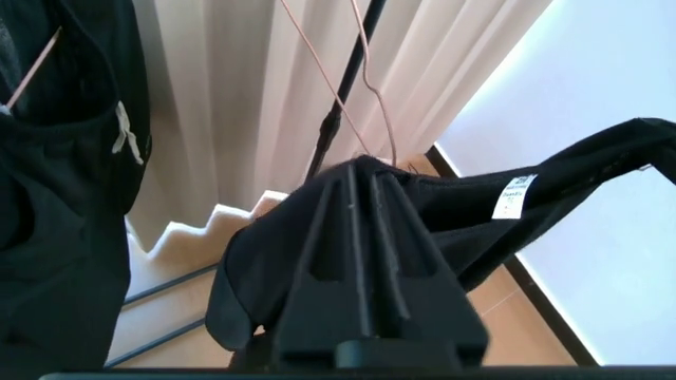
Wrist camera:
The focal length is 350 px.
Could you check which is nearer to the camera, the surface at (56,223) or the surface at (188,229)?
Answer: surface at (56,223)
If you measured straight from the surface at (56,223) to the surface at (118,59) with a ruler, what would you get? Give it in metres.
Answer: 0.233
closer to camera: the surface at (351,17) or the surface at (127,343)?
Answer: surface at (351,17)
From the camera, how far is the surface at (118,59)? Give it in metres.
Answer: 0.474
distance the surface at (188,229) and the surface at (127,343)
Give it in metres.
Answer: 0.423
How far does the surface at (62,259) lie from the point of view of this shot? Give it in metres.
Answer: 0.472
the depth at the surface at (453,111)? Give it in metres.
Answer: 1.504
